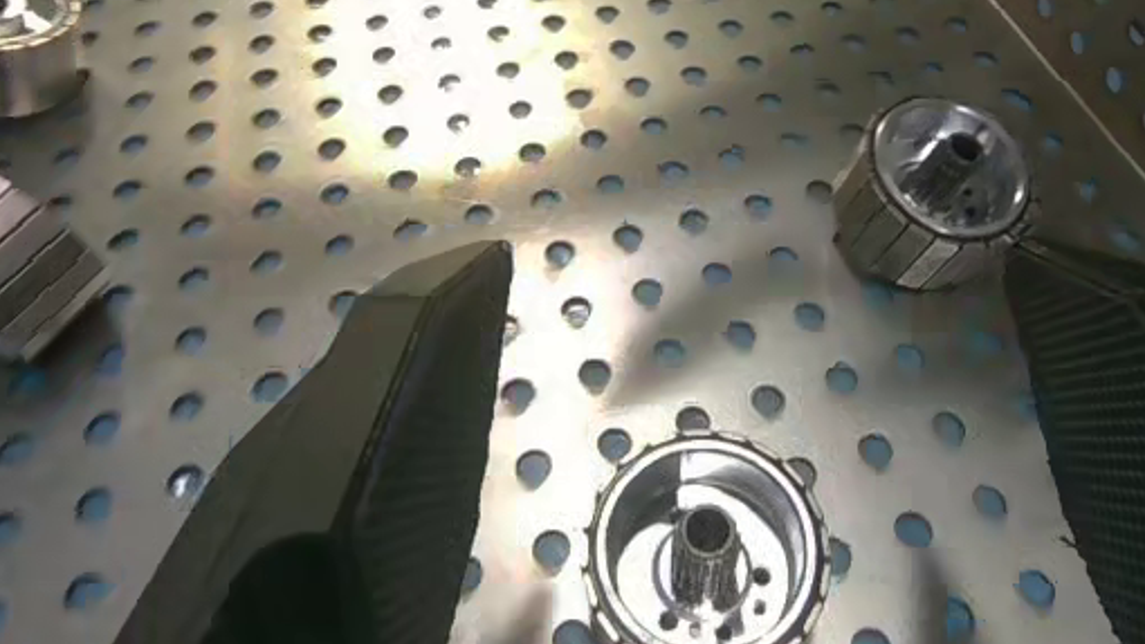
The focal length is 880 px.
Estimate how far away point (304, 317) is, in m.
0.175
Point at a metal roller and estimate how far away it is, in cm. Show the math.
Location: (932, 198)
Edge pixels: (906, 285), (966, 106)
Apparent size = √((966 - 906)² + (285 - 106)²) = 189 px
True size ≈ 3.9 cm
Depth = focal length · true size / apparent size = 880 · 3.9 / 189 = 18.2 cm
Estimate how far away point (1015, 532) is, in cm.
15.0
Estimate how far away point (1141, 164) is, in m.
0.202
